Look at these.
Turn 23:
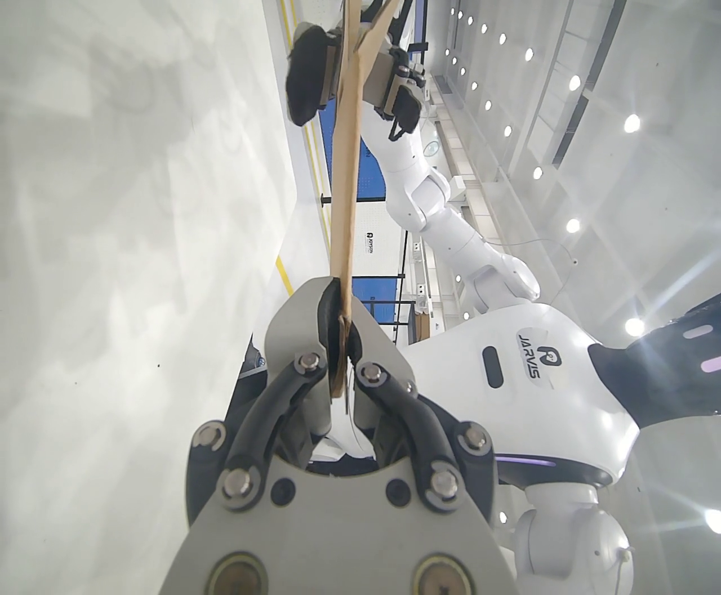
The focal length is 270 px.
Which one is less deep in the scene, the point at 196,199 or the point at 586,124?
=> the point at 196,199
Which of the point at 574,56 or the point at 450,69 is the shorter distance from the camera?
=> the point at 574,56
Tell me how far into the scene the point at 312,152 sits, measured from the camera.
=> 10.4 feet
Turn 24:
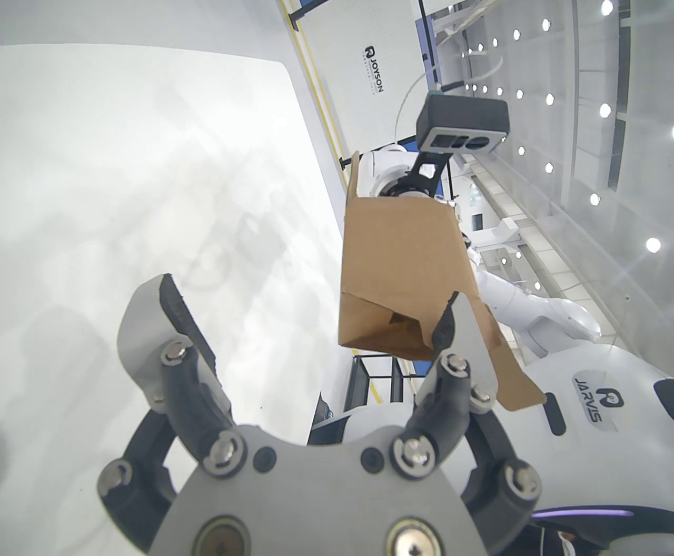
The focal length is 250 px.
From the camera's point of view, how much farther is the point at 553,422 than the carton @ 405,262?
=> 0.7 feet
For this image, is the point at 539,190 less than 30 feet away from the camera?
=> yes
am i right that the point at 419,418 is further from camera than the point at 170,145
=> no
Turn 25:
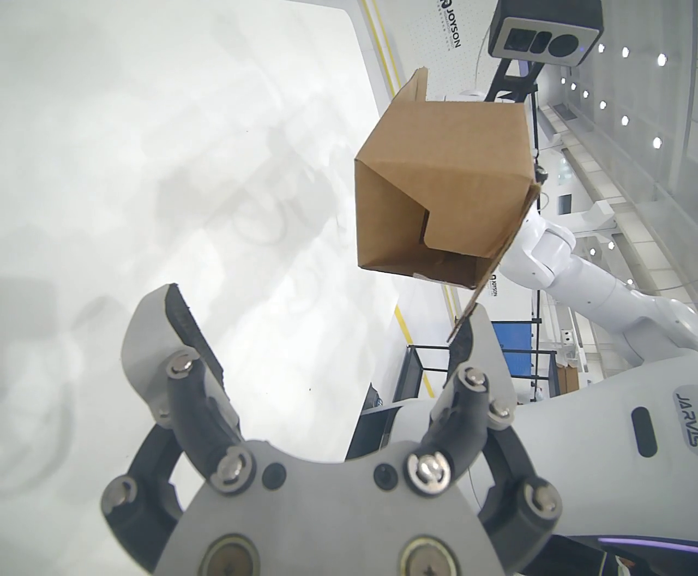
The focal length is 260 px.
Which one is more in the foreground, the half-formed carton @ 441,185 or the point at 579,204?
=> the half-formed carton @ 441,185
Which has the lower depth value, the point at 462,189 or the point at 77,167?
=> the point at 462,189
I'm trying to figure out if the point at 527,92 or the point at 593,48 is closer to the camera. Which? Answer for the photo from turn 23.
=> the point at 593,48
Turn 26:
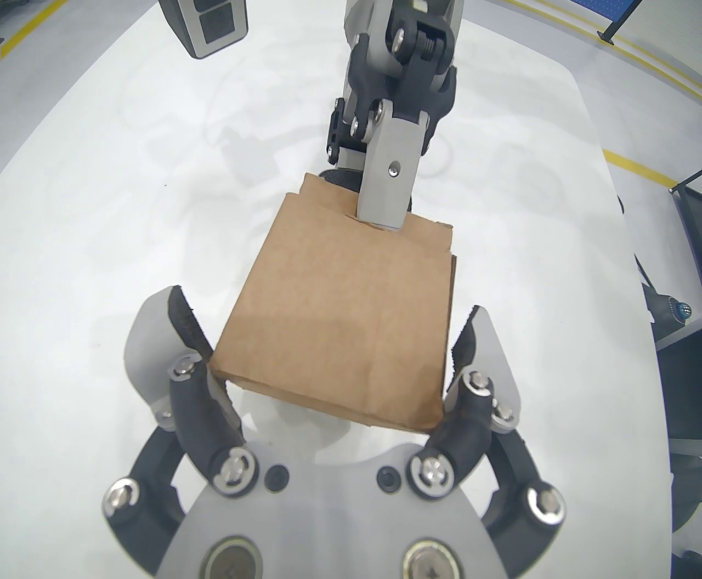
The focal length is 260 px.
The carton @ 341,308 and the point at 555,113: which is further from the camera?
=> the point at 555,113
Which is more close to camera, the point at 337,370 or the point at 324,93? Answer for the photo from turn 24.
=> the point at 337,370
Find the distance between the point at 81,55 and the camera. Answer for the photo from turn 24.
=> 0.6 feet
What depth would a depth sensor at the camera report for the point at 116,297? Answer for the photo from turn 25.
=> 0.6 feet
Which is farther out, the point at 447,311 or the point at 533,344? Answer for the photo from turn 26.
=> the point at 533,344
